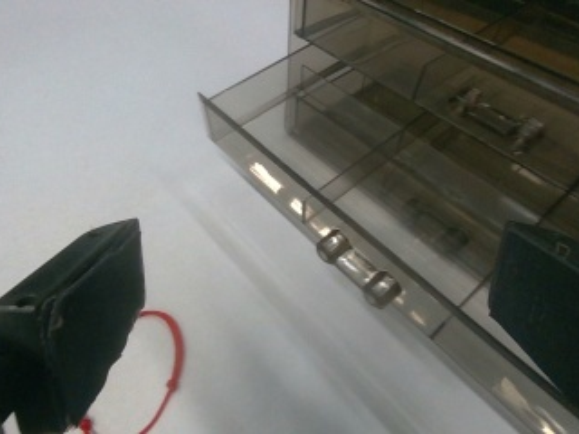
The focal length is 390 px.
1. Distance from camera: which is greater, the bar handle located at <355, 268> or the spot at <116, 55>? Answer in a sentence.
Out of the bar handle located at <355, 268> and the spot at <116, 55>, the one further from the camera is the spot at <116, 55>.
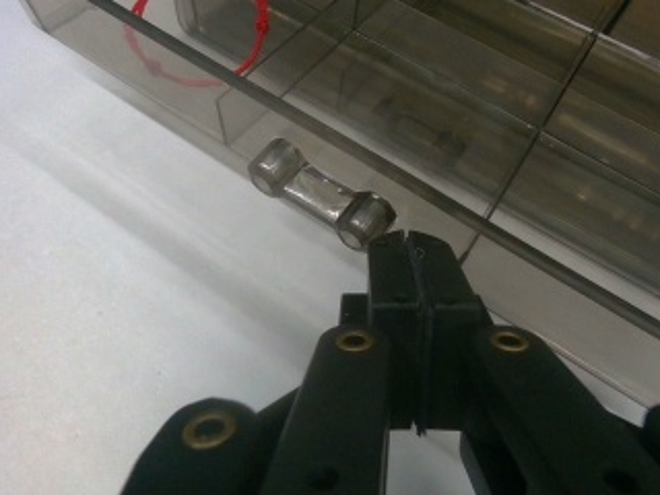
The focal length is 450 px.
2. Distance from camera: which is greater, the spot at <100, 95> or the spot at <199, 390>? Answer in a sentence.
Out of the spot at <100, 95> and the spot at <199, 390>, the one further from the camera is the spot at <100, 95>.
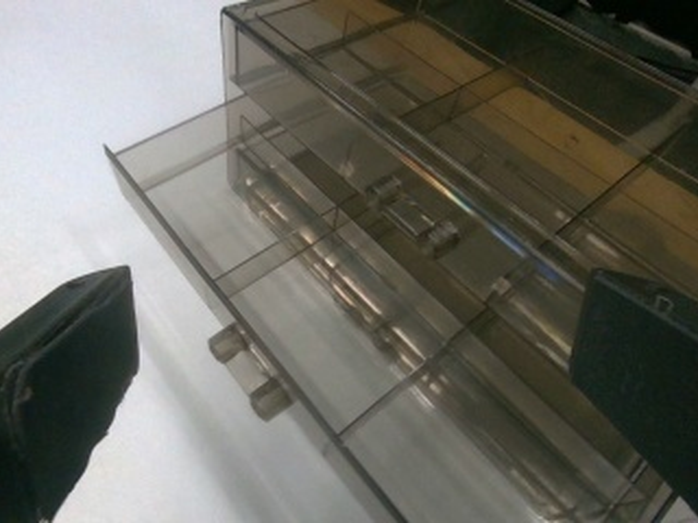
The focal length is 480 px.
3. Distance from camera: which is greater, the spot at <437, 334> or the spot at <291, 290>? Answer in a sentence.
Out of the spot at <437, 334> and the spot at <291, 290>, the one further from the camera is the spot at <291, 290>.
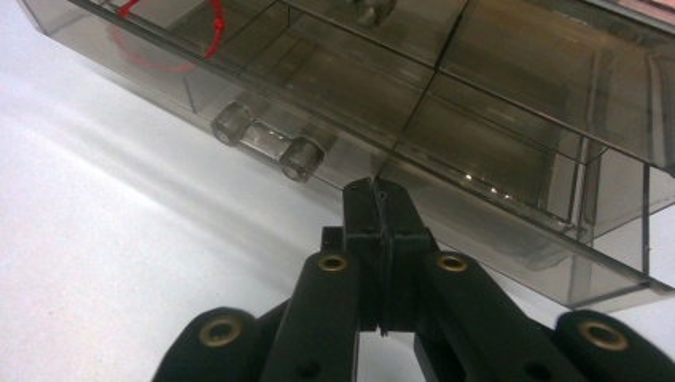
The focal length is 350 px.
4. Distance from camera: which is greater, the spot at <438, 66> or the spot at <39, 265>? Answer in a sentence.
Out of the spot at <438, 66> and the spot at <39, 265>, the one further from the camera is the spot at <39, 265>.
